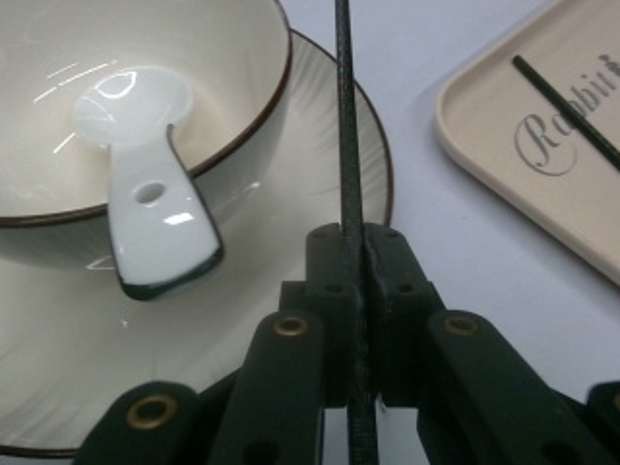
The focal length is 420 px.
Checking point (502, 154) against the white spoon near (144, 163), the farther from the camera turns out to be point (502, 154).
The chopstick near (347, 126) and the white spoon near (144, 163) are 53 mm apart.
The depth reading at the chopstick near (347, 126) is 113 mm.
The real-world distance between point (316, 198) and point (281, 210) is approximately 15 mm.
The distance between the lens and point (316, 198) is 169 mm.
